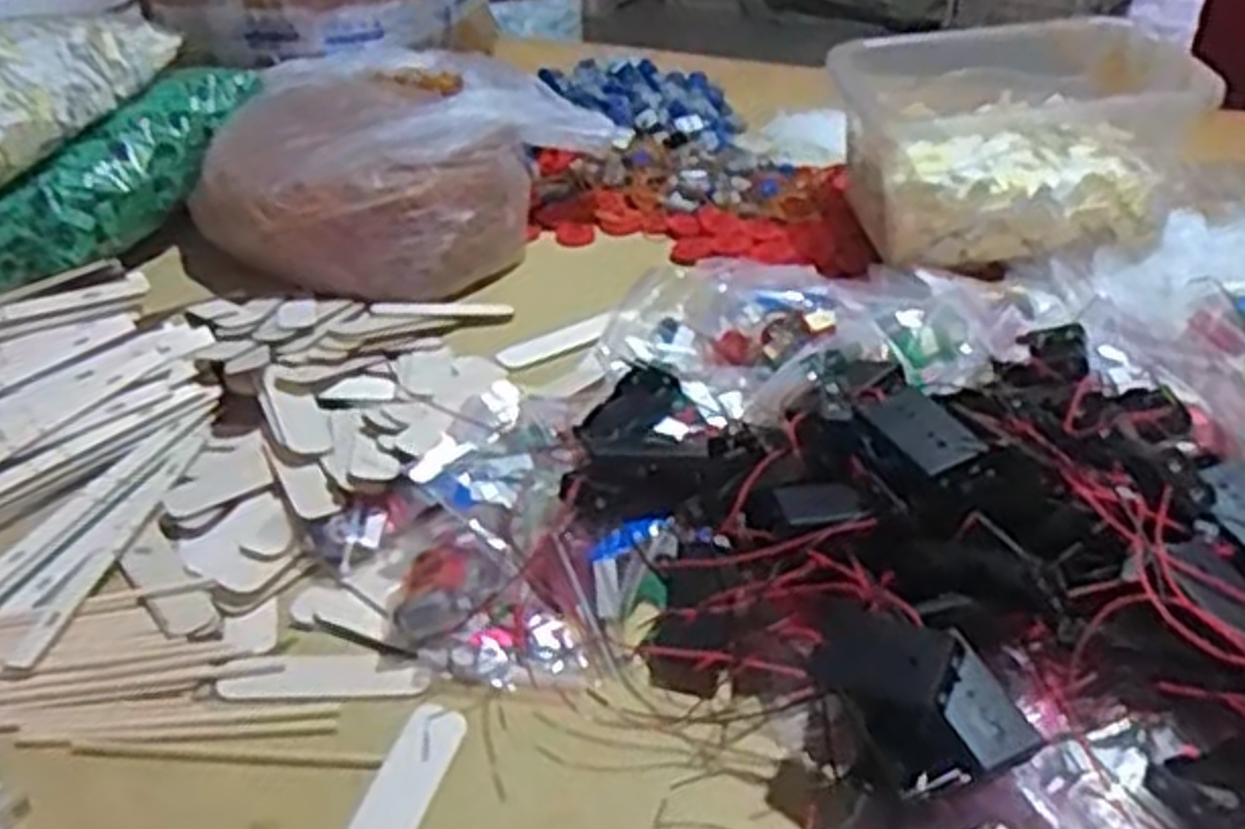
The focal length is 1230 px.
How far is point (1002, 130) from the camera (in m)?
0.865
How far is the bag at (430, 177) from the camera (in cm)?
99.0
